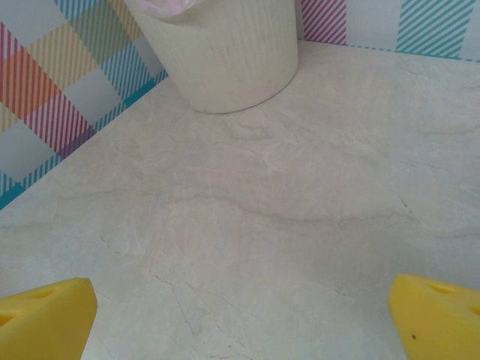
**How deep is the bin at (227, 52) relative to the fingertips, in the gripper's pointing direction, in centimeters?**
36 centimeters.

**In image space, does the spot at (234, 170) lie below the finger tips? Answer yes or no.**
No.

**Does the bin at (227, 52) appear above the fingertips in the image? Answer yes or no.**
Yes.

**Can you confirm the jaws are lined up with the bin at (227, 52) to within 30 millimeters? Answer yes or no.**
No.

